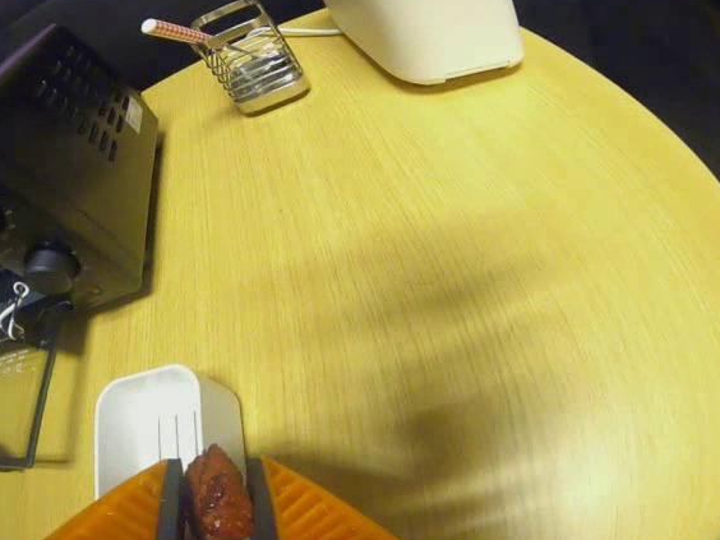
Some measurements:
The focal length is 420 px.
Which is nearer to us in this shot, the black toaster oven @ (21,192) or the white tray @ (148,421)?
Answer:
The black toaster oven.
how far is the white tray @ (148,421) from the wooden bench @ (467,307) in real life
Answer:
Approximately 0.191 metres.
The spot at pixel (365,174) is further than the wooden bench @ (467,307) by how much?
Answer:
Approximately 0.075 metres.
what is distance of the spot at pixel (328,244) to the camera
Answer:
Approximately 0.263 metres.
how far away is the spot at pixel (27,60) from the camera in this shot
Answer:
Approximately 0.193 metres.
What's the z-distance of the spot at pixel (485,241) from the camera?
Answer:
Approximately 0.237 metres.
